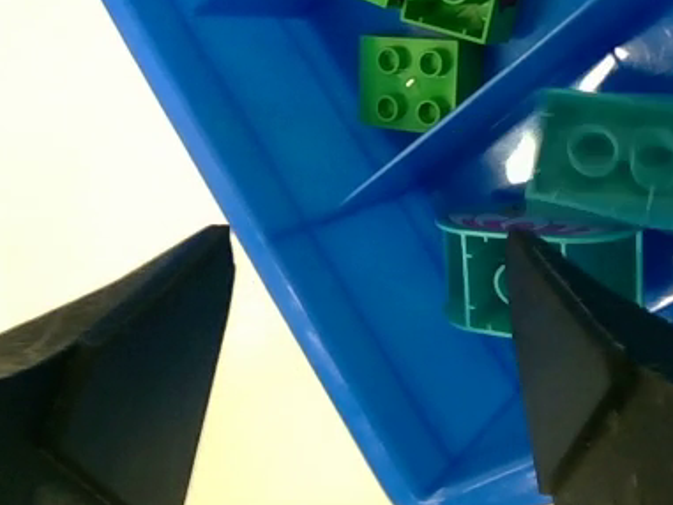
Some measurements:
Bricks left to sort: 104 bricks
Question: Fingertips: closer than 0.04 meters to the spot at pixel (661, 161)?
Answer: No.

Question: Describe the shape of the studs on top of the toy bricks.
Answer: The studs are round, like short cylinders.

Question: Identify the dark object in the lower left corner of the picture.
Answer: It is one of the gripper's own fingers.

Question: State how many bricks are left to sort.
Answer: 104 bricks

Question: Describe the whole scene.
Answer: A gripper with two dark fingers is held over a blue plastic tray divided into compartments. Bright green toy bricks sit in the upper compartment, and teal pieces sit in the one on the right. The tray rests on a pale, brightly lit surface.

